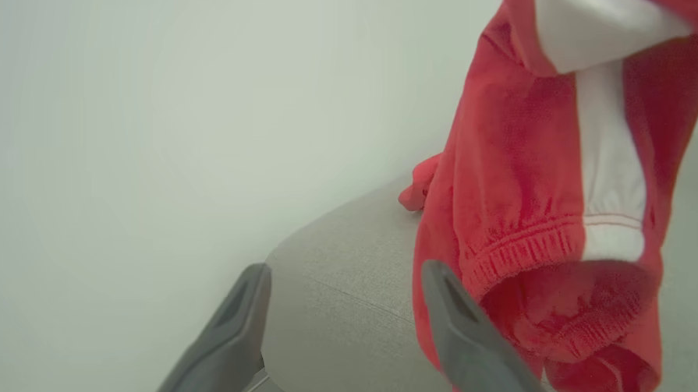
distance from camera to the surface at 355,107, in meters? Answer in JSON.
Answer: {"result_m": 0.842}
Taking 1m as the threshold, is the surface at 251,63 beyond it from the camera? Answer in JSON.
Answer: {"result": false}
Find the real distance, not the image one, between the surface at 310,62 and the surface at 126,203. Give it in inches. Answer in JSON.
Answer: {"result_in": 15.7}
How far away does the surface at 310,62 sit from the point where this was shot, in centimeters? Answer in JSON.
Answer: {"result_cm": 73.1}
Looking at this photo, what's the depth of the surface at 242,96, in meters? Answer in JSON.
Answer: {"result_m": 0.644}
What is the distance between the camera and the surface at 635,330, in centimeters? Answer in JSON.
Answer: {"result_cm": 16.5}
